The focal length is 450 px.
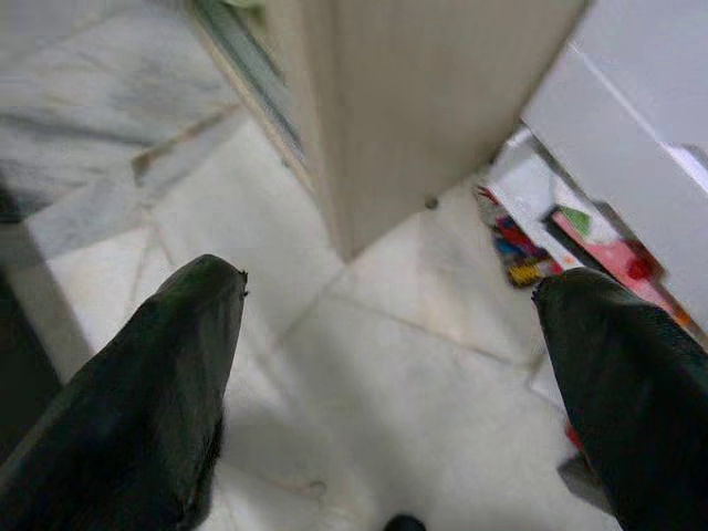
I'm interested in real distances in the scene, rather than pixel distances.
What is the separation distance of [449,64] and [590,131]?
211 millimetres

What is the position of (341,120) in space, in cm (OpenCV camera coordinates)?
(-1.0, -9.2, 29.7)

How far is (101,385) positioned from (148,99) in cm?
86.6

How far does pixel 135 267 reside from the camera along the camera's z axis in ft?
2.332

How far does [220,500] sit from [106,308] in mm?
333

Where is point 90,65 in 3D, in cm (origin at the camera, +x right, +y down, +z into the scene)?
(-48.6, -35.7, 82.9)

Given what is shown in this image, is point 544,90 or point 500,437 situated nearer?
point 544,90

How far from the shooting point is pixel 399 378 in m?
0.669

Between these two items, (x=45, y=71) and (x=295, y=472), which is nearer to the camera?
(x=295, y=472)

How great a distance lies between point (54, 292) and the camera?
2.327 ft

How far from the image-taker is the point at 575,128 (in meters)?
0.463

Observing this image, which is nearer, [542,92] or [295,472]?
[542,92]

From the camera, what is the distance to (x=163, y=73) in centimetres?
81.2

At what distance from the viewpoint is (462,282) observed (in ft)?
2.282

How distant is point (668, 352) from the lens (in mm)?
65

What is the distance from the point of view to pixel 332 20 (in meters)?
0.208

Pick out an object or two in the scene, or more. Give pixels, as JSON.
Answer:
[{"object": "light wooden wardrobe panel", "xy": [441, 112]}]

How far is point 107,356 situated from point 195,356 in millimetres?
14
